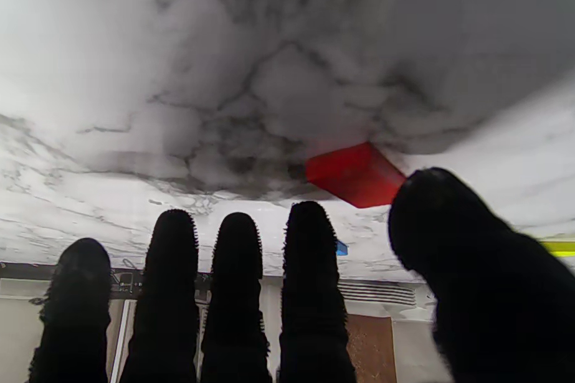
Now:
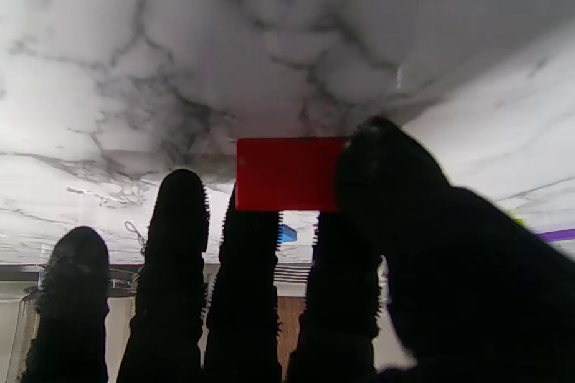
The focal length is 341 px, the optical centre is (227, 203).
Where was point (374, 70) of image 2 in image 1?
[431, 112]
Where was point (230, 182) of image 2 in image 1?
[292, 198]
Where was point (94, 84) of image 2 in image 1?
[200, 122]
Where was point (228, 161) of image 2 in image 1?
[294, 180]
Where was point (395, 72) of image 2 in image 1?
[450, 113]
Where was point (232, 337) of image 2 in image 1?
moved
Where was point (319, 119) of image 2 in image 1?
[380, 148]
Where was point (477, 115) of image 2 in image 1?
[528, 145]
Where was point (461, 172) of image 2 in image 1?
[515, 194]
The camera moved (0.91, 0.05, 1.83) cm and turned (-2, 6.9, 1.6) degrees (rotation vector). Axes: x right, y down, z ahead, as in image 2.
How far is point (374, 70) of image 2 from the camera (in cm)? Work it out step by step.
In image 1: (431, 112)
Lens distortion: small
Corrected for the turn = (431, 112) rotated by (2, -6.9, -1.6) degrees = (378, 100)
Shift in y = 100 − 70 = 30 px
Pixels from centre = 100 − 203 = -103 px
Depth = (focal length × move down − pixels from centre × move ahead) / shift = (341 × 0.05 − (-103) × 1.83) / 30 = (17.05 − (-188.49)) / 30 = 205.54 / 30 = 6.9 cm
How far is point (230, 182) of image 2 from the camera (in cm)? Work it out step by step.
In image 1: (292, 198)
Lens distortion: small
Corrected for the turn = (292, 198) rotated by (2, -6.9, -1.6) degrees = (250, 185)
Shift in x = 250 − 230 = 20 px
Pixels from centre = 250 − 227 = 23 px
Depth = (focal length × move right − pixels from centre × move ahead) / shift = (341 × 0.91 − 23 × 1.83) / 20 = (310.31 − 42.09) / 20 = 268.22 / 20 = 13.4 cm
